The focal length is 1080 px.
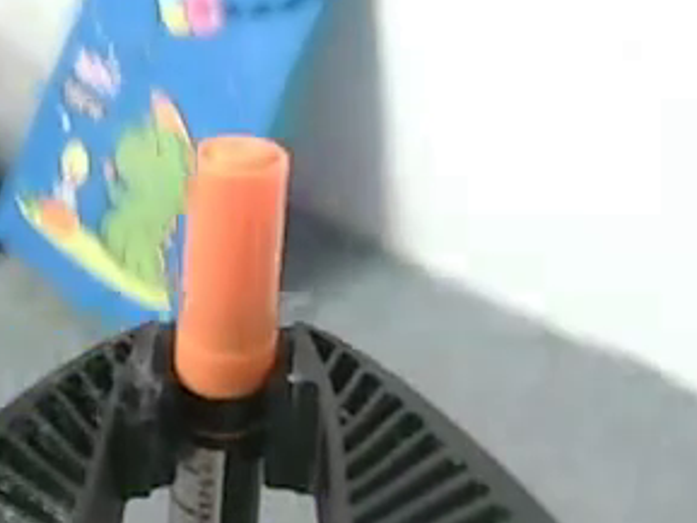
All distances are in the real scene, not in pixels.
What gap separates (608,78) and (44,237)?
13.97 inches

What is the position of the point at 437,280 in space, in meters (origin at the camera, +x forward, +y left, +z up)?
(0.657, -0.053, -0.011)

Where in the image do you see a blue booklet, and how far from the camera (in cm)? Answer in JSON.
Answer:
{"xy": [167, 126], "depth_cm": 62.8}

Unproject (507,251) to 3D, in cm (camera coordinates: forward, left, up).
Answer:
(61.7, -8.9, 0.6)

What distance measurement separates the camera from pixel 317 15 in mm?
584

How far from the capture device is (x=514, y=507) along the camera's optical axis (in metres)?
0.098

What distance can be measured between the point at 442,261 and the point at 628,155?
15.5 cm

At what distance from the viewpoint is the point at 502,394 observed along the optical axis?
0.578 metres

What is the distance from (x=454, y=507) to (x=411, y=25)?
0.515m

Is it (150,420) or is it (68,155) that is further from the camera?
(68,155)

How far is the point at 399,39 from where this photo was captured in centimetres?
60.2

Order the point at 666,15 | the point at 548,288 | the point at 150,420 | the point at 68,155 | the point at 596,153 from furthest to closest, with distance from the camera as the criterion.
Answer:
1. the point at 68,155
2. the point at 548,288
3. the point at 596,153
4. the point at 666,15
5. the point at 150,420

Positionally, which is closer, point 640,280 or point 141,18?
point 640,280

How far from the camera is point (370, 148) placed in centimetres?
65.6

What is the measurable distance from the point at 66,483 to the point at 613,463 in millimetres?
469

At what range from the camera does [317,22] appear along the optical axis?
58.7 centimetres

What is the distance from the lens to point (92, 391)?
11.3 centimetres

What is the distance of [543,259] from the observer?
0.601 m
